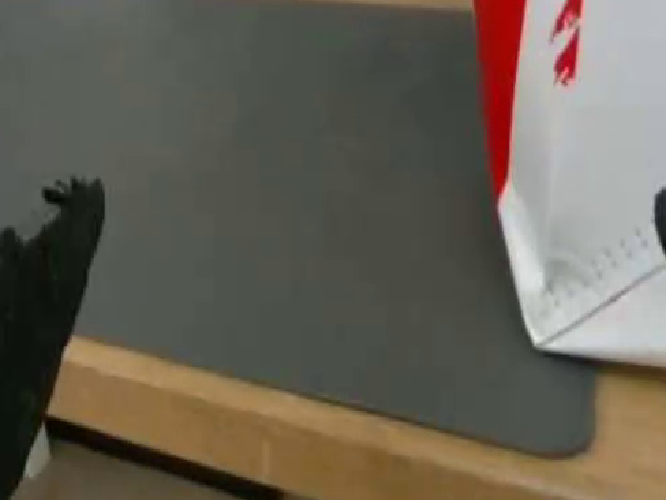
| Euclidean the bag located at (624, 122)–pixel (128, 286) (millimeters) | 208 |
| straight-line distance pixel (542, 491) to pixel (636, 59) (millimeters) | 106 |
